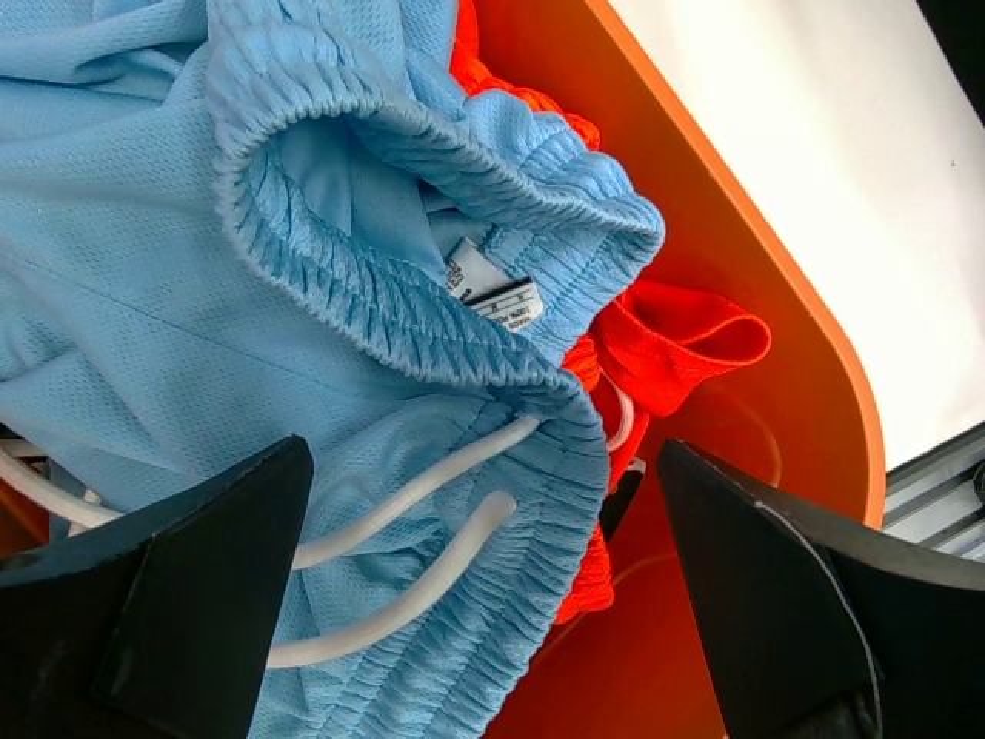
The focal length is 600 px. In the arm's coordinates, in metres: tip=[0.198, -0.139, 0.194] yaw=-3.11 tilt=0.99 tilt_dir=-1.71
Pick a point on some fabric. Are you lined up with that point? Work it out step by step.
Fabric: at (243, 180)
Going straight down, the gripper lands at: (474, 451)
Gap right in the image ≈ -0.055 m
Gap up in the image ≈ 0.052 m
Image right, in the arm's axes = (cos(yaw), sin(yaw)) = (cos(-3.11), sin(-3.11)) = (-1.000, -0.032)
Image up, in the arm's axes = (-sin(yaw), cos(yaw)) = (0.032, -1.000)
Move = gap right * image right + gap up * image up = -0.055 * (-1.000, -0.032) + 0.052 * (0.032, -1.000) = (0.057, -0.050) m
Goal = tip + move = (0.198, -0.139) + (0.057, -0.050) = (0.255, -0.189) m
Distance to move = sqrt(0.057^2 + (-0.050)^2) = 0.076 m
Lined up (within 0.02 m)? 0.076 >= 0.02, so no
